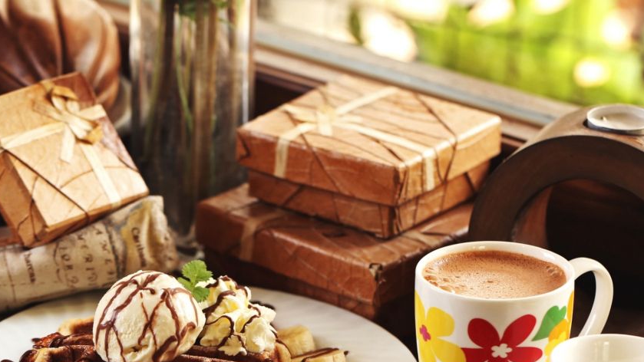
- Out of the floral patterned mug at (496, 350) and the brown paper wrapped gift box at (321, 251), which is closer in?
- Pretty sure it's the floral patterned mug.
- Estimate the camera's range to point (496, 202).
- Estimated at 0.992 meters.
- Tell me: point (469, 267) or point (285, 163), which is nearer the camera?
- I'd say point (469, 267).
- Find the depth of point (326, 113).
- The depth is 1.081 meters.
